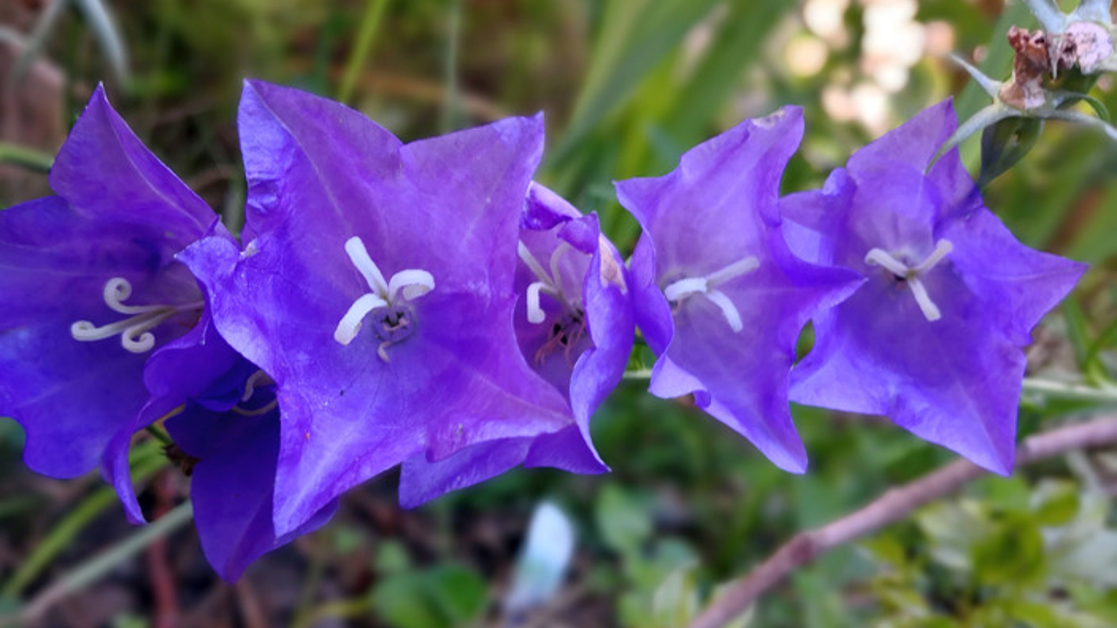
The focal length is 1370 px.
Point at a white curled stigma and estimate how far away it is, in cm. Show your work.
Pixel: (129, 325)
Endpoints: (70, 327), (203, 305)
Size in pixels = sqrt((203 - 70)^2 + (327 - 305)^2) = 135 px
Real size: about 2.0 cm
Distance from the camera = focal length * real size / size in pixels = 1370 * 2.0 / 135 = 20.3 cm
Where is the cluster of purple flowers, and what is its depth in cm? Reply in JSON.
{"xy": [472, 305], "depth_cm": 19.2}
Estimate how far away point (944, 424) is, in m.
0.203
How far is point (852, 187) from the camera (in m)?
0.208
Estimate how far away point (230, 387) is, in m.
0.193
